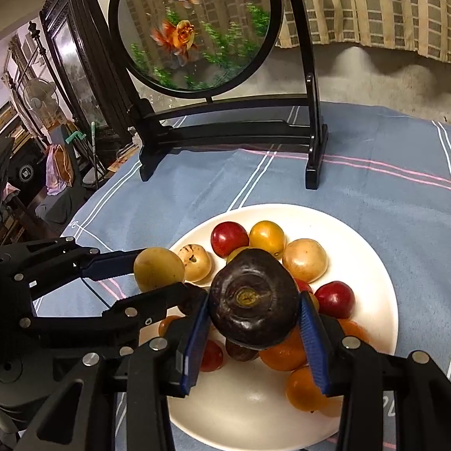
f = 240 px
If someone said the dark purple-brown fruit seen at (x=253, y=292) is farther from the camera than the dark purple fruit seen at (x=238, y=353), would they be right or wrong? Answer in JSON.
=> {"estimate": "wrong"}
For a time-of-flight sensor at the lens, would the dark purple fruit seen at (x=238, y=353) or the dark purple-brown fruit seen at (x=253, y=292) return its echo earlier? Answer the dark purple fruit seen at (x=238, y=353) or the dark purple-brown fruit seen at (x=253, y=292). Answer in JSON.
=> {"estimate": "the dark purple-brown fruit"}
